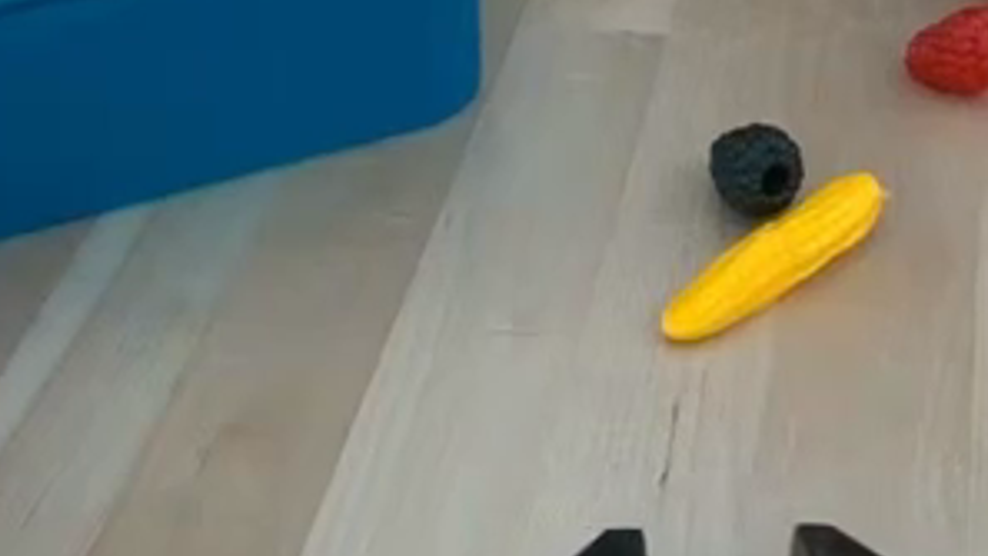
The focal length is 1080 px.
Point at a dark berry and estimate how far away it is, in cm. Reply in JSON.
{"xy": [760, 168], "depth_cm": 26.6}
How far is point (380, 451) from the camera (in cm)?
24.7
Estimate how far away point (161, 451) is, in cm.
25.0
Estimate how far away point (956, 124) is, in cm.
29.5
